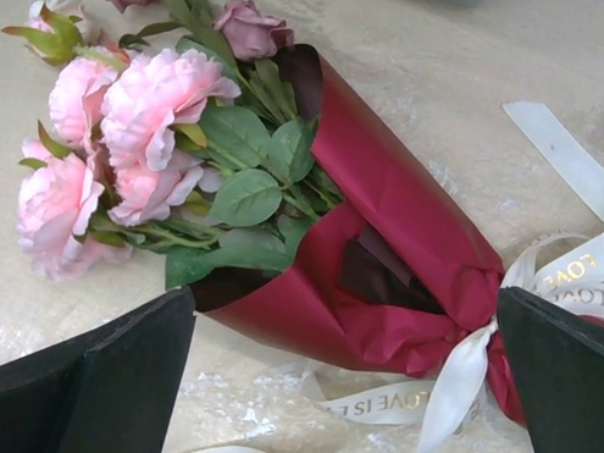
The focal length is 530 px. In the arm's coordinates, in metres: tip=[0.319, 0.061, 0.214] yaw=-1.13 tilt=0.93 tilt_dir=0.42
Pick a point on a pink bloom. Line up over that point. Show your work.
Pink bloom: at (255, 32)
Where the gripper would land: (338, 285)
Offset right in the image ~ -0.050 m
Offset up in the image ~ 0.150 m
Image right, in the arm's axes = (cos(yaw), sin(yaw)) = (cos(-1.13), sin(-1.13)) = (0.427, -0.904)
Image up, in the arm's axes = (-sin(yaw), cos(yaw)) = (0.904, 0.427)
Move = offset right * image right + offset up * image up = -0.050 * (0.427, -0.904) + 0.150 * (0.904, 0.427) = (0.114, 0.109) m
New position = tip + move = (0.319, 0.061) + (0.114, 0.109) = (0.433, 0.170) m
Length of the move = sqrt(0.114**2 + 0.109**2) = 0.158 m
Lined up before moving (within 0.02 m)? 0.158 >= 0.02, so no
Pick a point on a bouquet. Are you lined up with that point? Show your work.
Bouquet: at (220, 160)
Where the gripper would land: (338, 285)
Offset right in the image ~ -0.068 m
Offset up in the image ~ 0.070 m
Image right, in the arm's axes = (cos(yaw), sin(yaw)) = (cos(-1.13), sin(-1.13)) = (0.427, -0.904)
Image up, in the arm's axes = (-sin(yaw), cos(yaw)) = (0.904, 0.427)
Move = offset right * image right + offset up * image up = -0.068 * (0.427, -0.904) + 0.070 * (0.904, 0.427) = (0.034, 0.091) m
New position = tip + move = (0.319, 0.061) + (0.034, 0.091) = (0.353, 0.152) m
Length of the move = sqrt(0.034**2 + 0.091**2) = 0.097 m
Lined up (within 0.02 m)? 0.097 >= 0.02, so no
